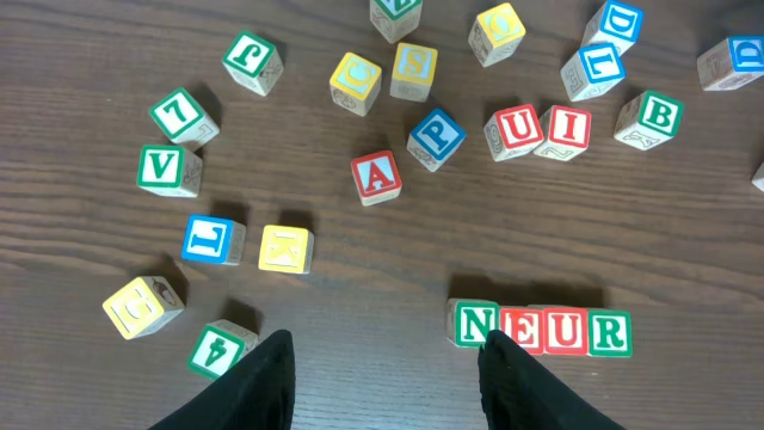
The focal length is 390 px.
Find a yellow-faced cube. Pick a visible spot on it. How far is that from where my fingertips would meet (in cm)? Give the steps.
Where the fingertips would meet: pixel (381, 353), depth: about 9.5 cm
Yellow-faced cube: pixel (284, 249), depth: about 26.1 cm
Forward = object depth - fingertip depth = 26.1 - 9.5 = 16.6 cm
Right of the fingertips: about -6.7 cm
Down from the fingertips: about -1.1 cm
Straight-line distance = sqrt(forward^2 + right^2 + down^2) = sqrt(16.6^2 + (-6.7)^2 + (-1.1)^2) = 17.9 cm
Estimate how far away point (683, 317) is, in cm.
29.4
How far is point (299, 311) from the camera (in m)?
0.285
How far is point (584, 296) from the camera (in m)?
0.294
